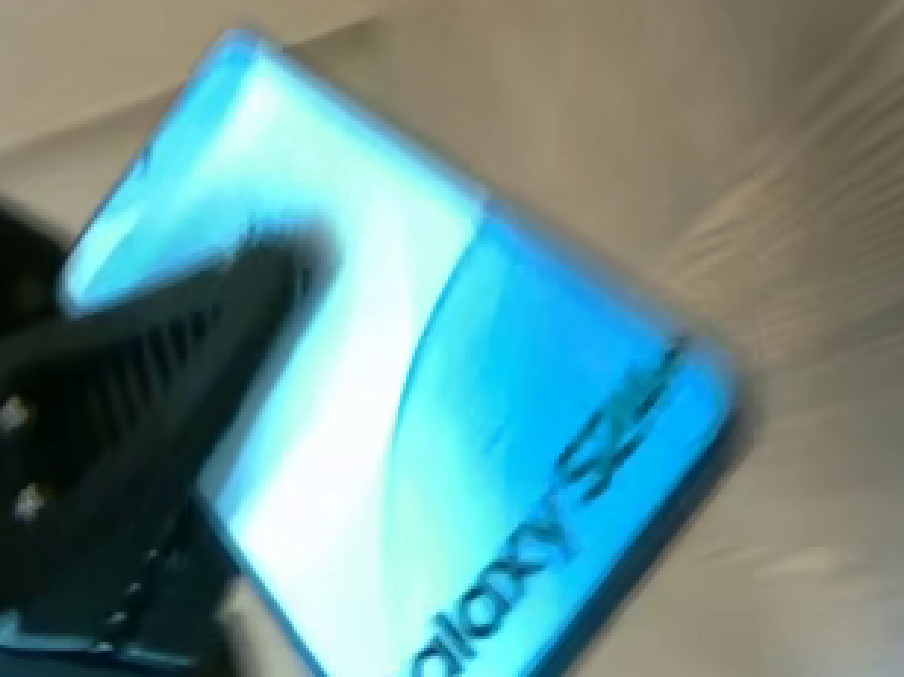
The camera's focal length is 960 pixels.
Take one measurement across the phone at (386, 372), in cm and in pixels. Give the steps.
Real size ≈ 7.3 cm
Edge pixels: (246, 574), (503, 205)
Size in the image = √((503 − 246)² + (574 − 205)²) = 450 px
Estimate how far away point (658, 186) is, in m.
0.47
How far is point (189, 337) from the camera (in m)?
0.17
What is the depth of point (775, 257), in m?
0.38
